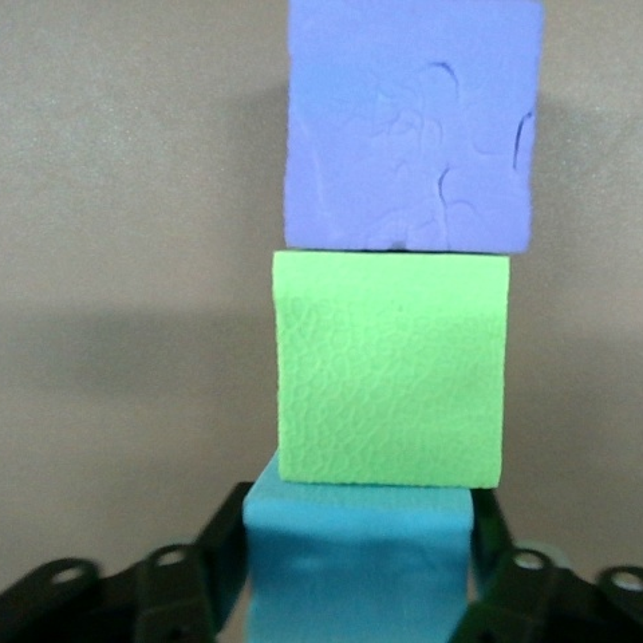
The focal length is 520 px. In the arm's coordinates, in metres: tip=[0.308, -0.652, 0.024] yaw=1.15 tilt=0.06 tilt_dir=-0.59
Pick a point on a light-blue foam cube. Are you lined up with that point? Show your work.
Light-blue foam cube: at (359, 576)
Going straight down, the gripper lands at: (364, 523)
Offset right in the image ≈ 0.001 m
Offset up in the image ≈ 0.005 m, ignoring height (the point only appears below the landing spot because of the viewpoint)
Image right, in the arm's axes = (cos(yaw), sin(yaw)) = (cos(1.15), sin(1.15)) = (0.408, 0.913)
Image up, in the arm's axes = (-sin(yaw), cos(yaw)) = (-0.913, 0.408)
Move = offset right · image right + offset up · image up = 0.001 · (0.408, 0.913) + 0.005 · (-0.913, 0.408) = (-0.004, 0.003) m
New position = tip + move = (0.308, -0.652) + (-0.004, 0.003) = (0.304, -0.649) m
Distance to move = √((-0.004)² + 0.003²) = 0.005 m
Lined up (within 0.02 m)? 0.005 < 0.02, so yes
